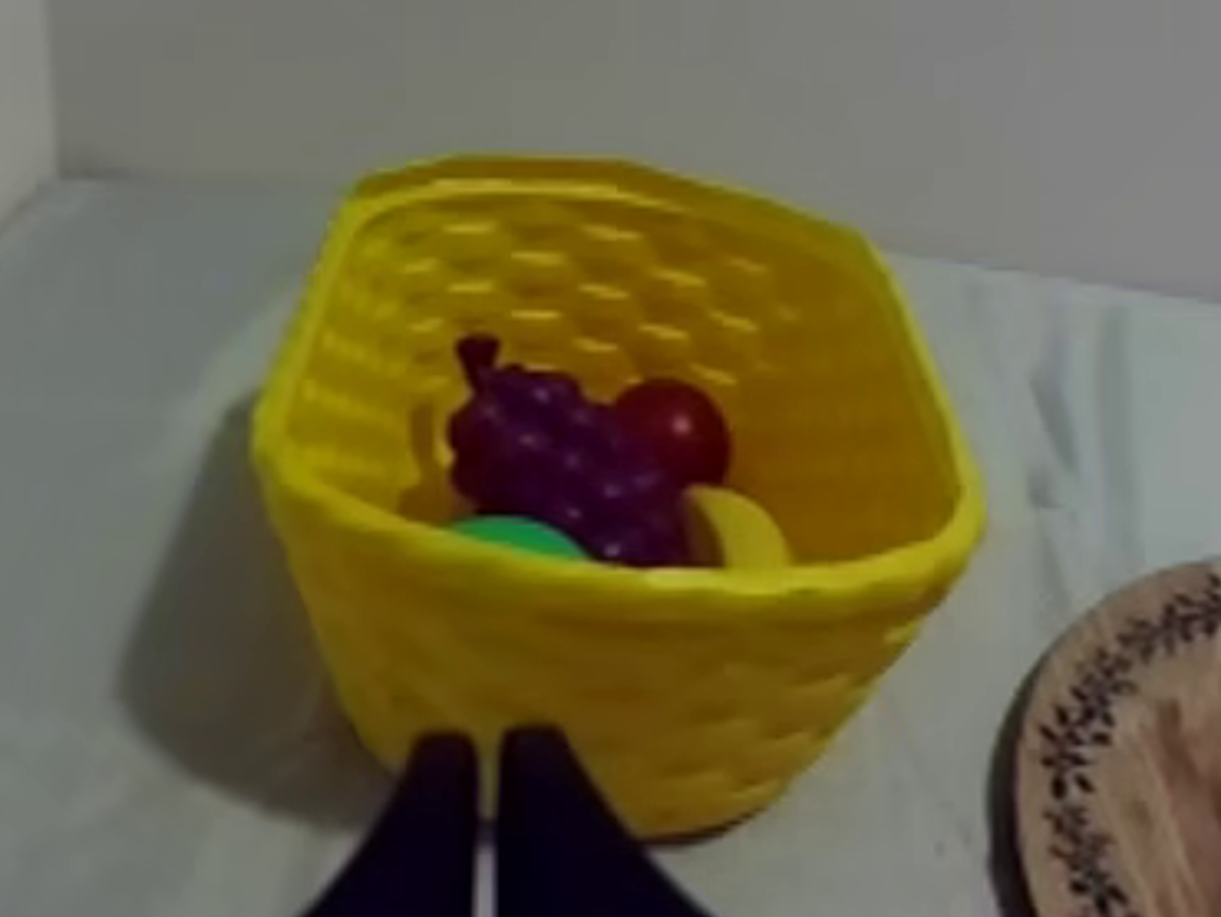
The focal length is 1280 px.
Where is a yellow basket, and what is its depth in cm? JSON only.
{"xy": [605, 661], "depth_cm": 29.5}
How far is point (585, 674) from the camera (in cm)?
29.9
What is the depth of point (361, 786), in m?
0.368
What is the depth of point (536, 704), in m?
0.308
